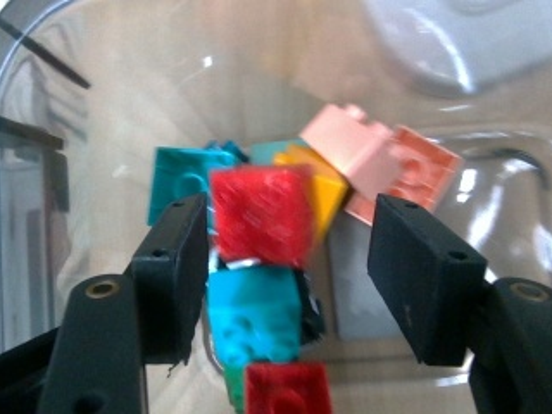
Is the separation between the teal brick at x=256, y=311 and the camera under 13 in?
Yep.
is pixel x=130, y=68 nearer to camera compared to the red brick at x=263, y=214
Nope.
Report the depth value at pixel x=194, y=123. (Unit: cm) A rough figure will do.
21 cm.
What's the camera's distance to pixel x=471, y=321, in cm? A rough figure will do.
7 cm.
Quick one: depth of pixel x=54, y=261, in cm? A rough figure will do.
10 cm.
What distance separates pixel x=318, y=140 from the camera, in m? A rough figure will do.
0.15 m.
